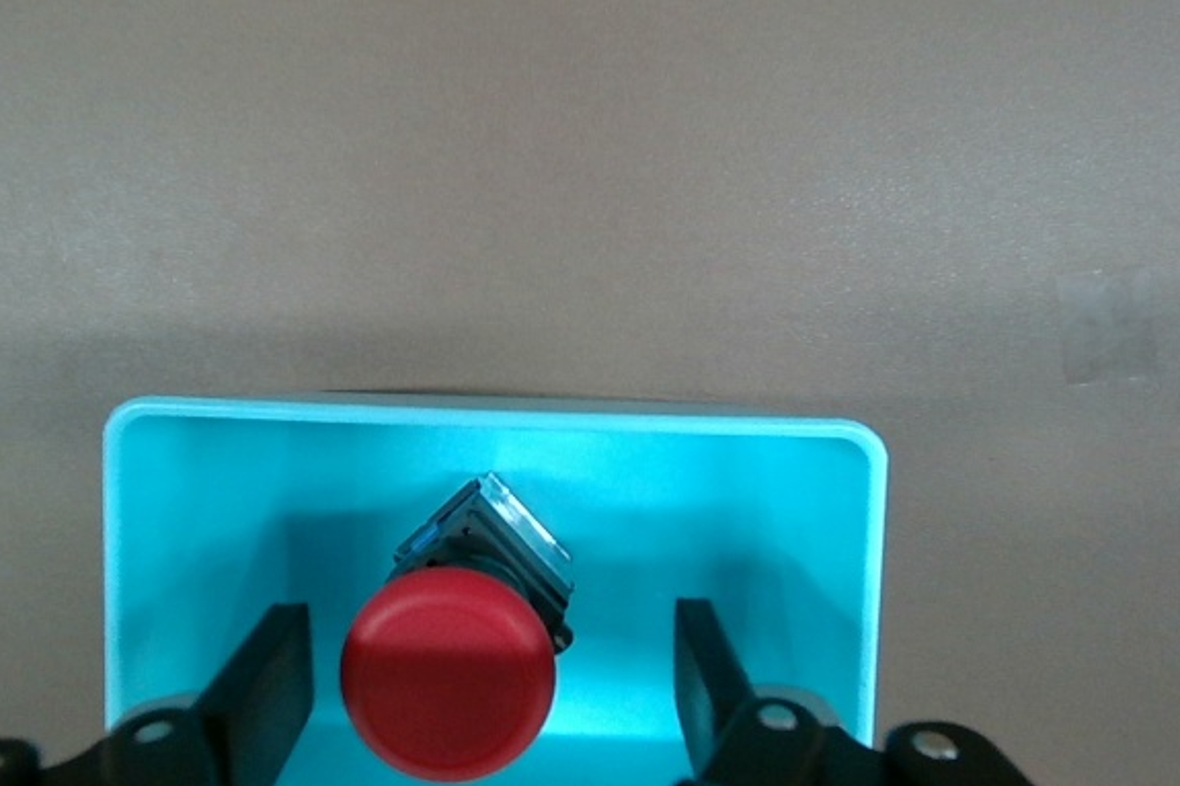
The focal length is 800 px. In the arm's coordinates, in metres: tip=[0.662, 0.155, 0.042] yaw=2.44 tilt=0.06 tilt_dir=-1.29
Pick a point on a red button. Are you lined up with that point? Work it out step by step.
Red button: at (448, 676)
Where the gripper would land: (494, 633)
Gap right in the picture: about -0.005 m
Gap up in the picture: about 0.005 m, ignoring height (the point only appears below the landing spot because of the viewpoint)
Picture right, in the arm's axes = (cos(yaw), sin(yaw)) = (cos(2.44), sin(2.44)) = (-0.764, 0.645)
Picture up, in the arm's axes = (-sin(yaw), cos(yaw)) = (-0.645, -0.764)
Move = gap right * picture right + gap up * picture up = -0.005 * (-0.764, 0.645) + 0.005 * (-0.645, -0.764) = (0.001, -0.007) m
New position = tip + move = (0.662, 0.155) + (0.001, -0.007) = (0.663, 0.148) m
Length of the move = sqrt(0.001^2 + (-0.007)^2) = 0.007 m
Lined up (within 0.02 m)? 0.007 < 0.02, so yes
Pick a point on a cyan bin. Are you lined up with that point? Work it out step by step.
Cyan bin: at (191, 509)
Where the gripper would land: (494, 633)
Gap right in the picture: about -0.065 m
Gap up in the picture: about 0.026 m
Picture right, in the arm's axes = (cos(yaw), sin(yaw)) = (cos(2.44), sin(2.44)) = (-0.764, 0.645)
Picture up, in the arm's axes = (-sin(yaw), cos(yaw)) = (-0.645, -0.764)
Move = gap right * picture right + gap up * picture up = -0.065 * (-0.764, 0.645) + 0.026 * (-0.645, -0.764) = (0.033, -0.062) m
New position = tip + move = (0.662, 0.155) + (0.033, -0.062) = (0.695, 0.093) m
Length of the move = sqrt(0.033^2 + (-0.062)^2) = 0.070 m
Lined up (within 0.02 m)? 0.070 >= 0.02, so no
